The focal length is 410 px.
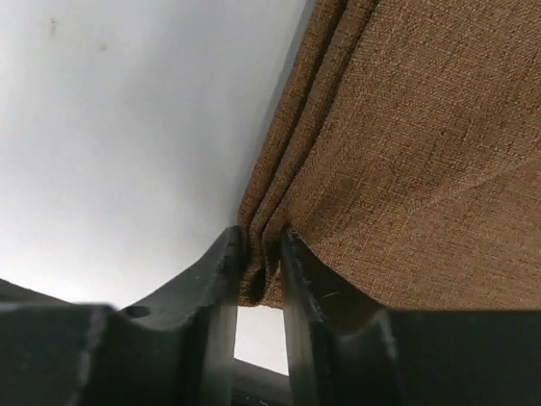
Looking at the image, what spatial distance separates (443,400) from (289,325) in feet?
0.294

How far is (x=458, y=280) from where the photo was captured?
0.169 m

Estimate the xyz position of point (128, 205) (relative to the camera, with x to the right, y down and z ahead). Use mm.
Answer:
(-52, 0, 148)

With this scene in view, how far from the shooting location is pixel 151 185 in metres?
0.146

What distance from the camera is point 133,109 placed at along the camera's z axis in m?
0.134

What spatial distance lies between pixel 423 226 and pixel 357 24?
0.254ft

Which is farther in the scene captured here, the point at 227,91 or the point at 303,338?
the point at 227,91

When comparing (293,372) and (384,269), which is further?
(384,269)

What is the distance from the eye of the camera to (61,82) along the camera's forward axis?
129 millimetres

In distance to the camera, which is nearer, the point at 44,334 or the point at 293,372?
the point at 44,334

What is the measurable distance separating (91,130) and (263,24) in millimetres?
67

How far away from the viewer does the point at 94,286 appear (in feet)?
0.532

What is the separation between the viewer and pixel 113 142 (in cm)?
13.8

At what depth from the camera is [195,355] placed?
64 mm

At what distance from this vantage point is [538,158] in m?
0.144

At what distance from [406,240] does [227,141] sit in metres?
0.077

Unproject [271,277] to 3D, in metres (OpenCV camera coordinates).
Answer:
(0.000, 0.027, 0.156)
